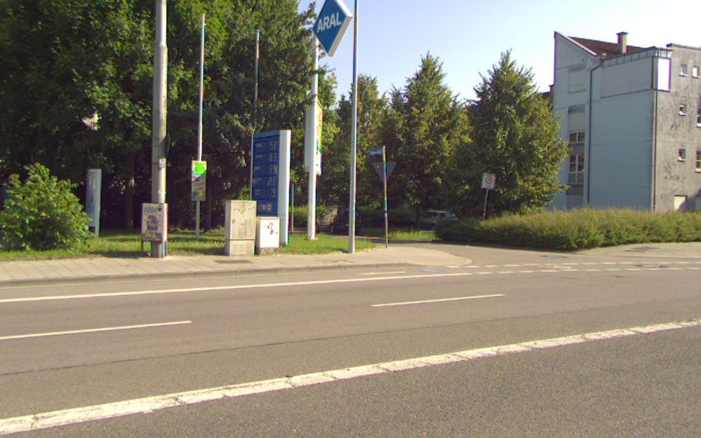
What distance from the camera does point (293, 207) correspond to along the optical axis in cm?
5144

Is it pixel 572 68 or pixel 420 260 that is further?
pixel 572 68

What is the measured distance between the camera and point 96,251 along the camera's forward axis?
13.9m

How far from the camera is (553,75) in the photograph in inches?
1872

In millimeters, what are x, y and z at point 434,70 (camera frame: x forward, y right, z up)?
(40095, 5172, 9061)

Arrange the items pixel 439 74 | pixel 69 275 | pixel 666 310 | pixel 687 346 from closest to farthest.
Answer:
pixel 687 346
pixel 666 310
pixel 69 275
pixel 439 74

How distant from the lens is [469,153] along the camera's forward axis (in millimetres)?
30803

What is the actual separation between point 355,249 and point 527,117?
16159 millimetres

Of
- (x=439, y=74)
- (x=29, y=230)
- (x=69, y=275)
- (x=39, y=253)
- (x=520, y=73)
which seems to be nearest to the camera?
(x=69, y=275)

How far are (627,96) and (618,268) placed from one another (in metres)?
29.6

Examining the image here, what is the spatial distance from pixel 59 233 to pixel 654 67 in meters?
38.6

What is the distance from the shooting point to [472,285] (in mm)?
12076

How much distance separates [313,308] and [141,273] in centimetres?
500

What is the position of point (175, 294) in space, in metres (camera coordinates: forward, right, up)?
(9.80, -2.84, -1.19)

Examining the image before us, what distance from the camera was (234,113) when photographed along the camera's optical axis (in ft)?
67.6

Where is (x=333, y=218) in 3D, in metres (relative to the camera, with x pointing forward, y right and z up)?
(38.44, -1.13, 0.06)

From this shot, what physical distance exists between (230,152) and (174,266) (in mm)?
9740

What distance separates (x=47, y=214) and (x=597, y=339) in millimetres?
12308

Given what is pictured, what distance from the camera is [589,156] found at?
45.0 m

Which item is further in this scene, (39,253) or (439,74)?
(439,74)

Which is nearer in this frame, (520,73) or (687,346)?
(687,346)

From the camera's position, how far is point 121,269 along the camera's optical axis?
12146mm

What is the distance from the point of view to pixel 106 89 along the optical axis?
18266mm
